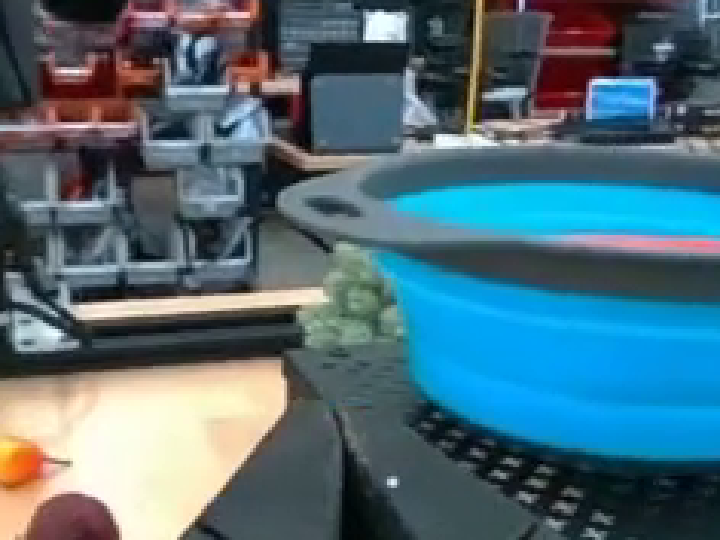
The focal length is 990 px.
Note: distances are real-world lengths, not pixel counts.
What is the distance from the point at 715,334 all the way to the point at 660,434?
40mm

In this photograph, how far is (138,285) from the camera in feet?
8.075

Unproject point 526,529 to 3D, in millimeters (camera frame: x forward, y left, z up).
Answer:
(76, -12, -19)

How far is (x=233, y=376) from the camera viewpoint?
77.6 cm

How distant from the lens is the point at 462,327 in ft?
1.031

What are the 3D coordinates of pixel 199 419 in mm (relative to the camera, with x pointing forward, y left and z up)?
(692, 115, -106)

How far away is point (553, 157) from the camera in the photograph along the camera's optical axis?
0.452 metres

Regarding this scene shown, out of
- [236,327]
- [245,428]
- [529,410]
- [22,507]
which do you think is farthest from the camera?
[236,327]

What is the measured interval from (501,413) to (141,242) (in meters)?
2.281

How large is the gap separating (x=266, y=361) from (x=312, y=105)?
1.714 metres

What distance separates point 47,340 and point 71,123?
1.740 m

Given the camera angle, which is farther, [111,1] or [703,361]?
[111,1]

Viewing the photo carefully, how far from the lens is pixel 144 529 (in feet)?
1.767

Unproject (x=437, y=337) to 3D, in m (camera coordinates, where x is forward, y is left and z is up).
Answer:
(0.330, -0.024, -0.022)

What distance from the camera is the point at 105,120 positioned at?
94.65 inches

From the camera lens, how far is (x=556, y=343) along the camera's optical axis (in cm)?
29.6

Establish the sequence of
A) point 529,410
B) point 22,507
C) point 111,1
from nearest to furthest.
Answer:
point 529,410
point 111,1
point 22,507

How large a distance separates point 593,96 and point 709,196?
264.6cm

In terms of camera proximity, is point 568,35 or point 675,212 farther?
point 568,35

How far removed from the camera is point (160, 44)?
2.403 metres

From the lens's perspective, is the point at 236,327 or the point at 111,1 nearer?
the point at 111,1

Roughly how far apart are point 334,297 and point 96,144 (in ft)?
6.294

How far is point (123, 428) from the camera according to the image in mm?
668
